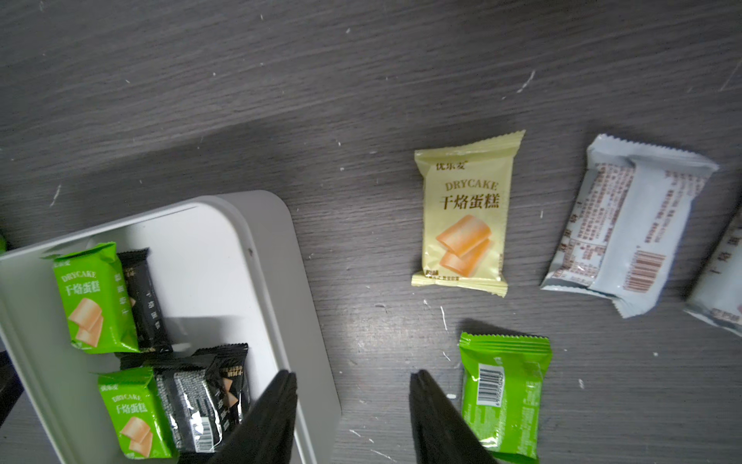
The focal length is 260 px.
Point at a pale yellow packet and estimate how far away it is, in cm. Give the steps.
Position in the image: (466, 213)
Edges: (422, 203), (507, 213)
Span in the image = √((507 − 422)² + (213 − 203)²) = 86 px
Actual span ≈ 4.6 cm
Distance from the camera = focal length × actual span ÷ span in the image = 260 × 4.6 ÷ 86 = 13.9 cm
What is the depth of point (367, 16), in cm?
14.7
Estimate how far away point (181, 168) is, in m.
0.186
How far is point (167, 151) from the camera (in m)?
0.186
